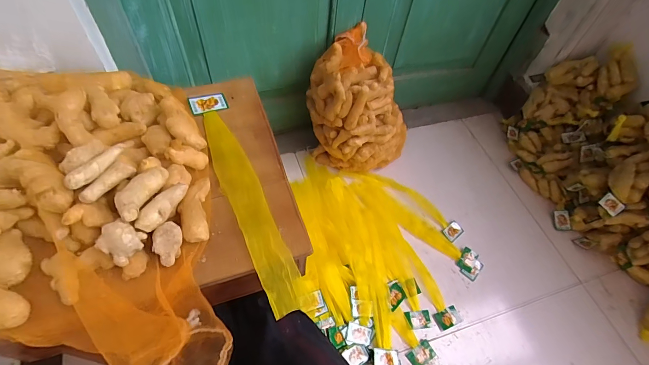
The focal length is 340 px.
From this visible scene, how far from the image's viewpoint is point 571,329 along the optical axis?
0.878 m

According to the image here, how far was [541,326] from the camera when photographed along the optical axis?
870 mm

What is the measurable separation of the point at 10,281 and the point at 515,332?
982 millimetres

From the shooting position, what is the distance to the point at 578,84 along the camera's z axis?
127.9 centimetres

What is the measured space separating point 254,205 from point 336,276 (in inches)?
15.43

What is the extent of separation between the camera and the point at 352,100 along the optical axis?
85.6cm

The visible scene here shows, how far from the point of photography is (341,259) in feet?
2.835

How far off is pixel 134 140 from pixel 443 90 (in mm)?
1192

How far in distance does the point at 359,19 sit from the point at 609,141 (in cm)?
92.7

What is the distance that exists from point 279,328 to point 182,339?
143 mm

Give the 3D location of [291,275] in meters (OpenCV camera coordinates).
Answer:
(-0.042, 0.116, 0.426)

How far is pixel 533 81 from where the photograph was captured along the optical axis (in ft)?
4.443

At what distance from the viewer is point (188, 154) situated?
1.590ft

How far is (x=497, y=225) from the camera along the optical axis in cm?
105.1

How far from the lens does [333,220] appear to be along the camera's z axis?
92.1 centimetres

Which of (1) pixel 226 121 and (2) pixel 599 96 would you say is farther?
(2) pixel 599 96

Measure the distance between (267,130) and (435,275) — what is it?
614 mm

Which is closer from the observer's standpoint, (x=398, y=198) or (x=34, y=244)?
(x=34, y=244)

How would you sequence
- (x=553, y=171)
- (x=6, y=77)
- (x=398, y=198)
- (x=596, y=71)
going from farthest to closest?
1. (x=596, y=71)
2. (x=553, y=171)
3. (x=398, y=198)
4. (x=6, y=77)

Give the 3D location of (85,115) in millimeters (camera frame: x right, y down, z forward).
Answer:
(-333, -93, 476)

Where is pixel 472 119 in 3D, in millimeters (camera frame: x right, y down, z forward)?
(612, -262, 1414)

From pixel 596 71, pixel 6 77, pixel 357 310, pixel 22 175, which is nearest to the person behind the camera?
pixel 22 175

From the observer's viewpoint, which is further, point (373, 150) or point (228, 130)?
point (373, 150)
